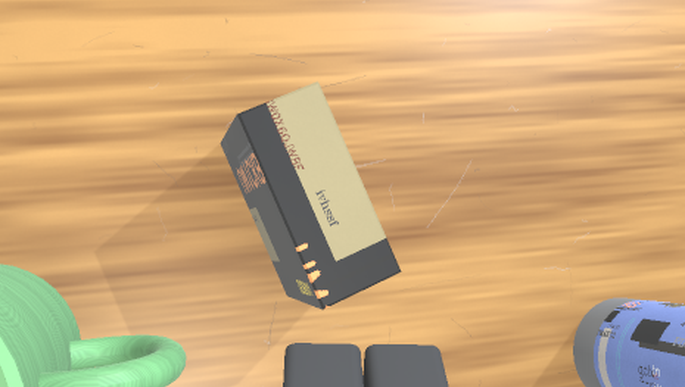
Please tell me whether the box near <308, 199> or point <550, 171> is farther from the camera.
point <550, 171>
Which is further into the scene, point <232, 100> or point <282, 178>?
point <232, 100>
what is distance of point <349, 69> to the camera
Use cm. Leave out the unit.
30.0
More than 10 centimetres between the camera and point <579, 277>?
Yes
how far is the box near <308, 199> from point <426, 168> in real life
Use cm. Leave out the unit.
9.4
How far into the scene is point <445, 197>, counting from the camera? Use cm. Leave out the unit.
30.6
